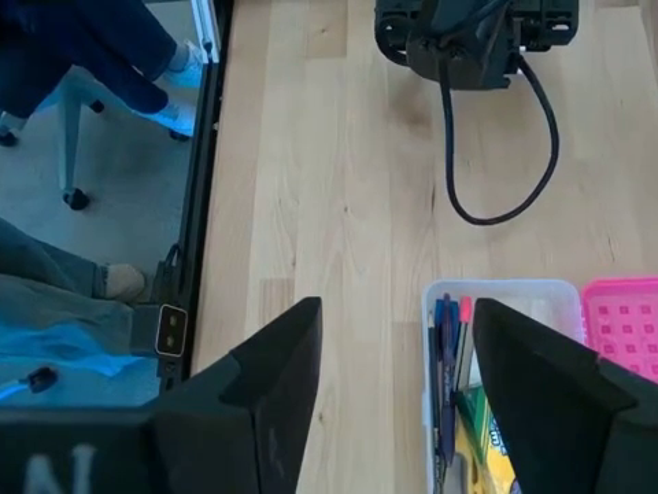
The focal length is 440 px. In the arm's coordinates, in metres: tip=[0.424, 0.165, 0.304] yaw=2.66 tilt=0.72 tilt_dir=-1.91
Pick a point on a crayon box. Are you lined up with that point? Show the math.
Crayon box: pixel (483, 432)
Where the gripper would land, going straight down: (409, 384)
Offset right in the picture ≈ 0.056 m
Offset up in the picture ≈ -0.038 m
Picture right, in the arm's axes = (cos(yaw), sin(yaw)) = (cos(2.66), sin(2.66)) = (-0.886, 0.463)
Picture up, in the arm's axes = (-sin(yaw), cos(yaw)) = (-0.463, -0.886)
Move = offset right × picture right + offset up × picture up = 0.056 × (-0.886, 0.463) + (-0.038) × (-0.463, -0.886) = (-0.032, 0.060) m
New position = tip + move = (0.424, 0.165) + (-0.032, 0.060) = (0.392, 0.225) m
Distance to move = √((-0.032)² + 0.060²) = 0.068 m
Lined up (within 0.02 m)? 0.068 ≥ 0.02, so no
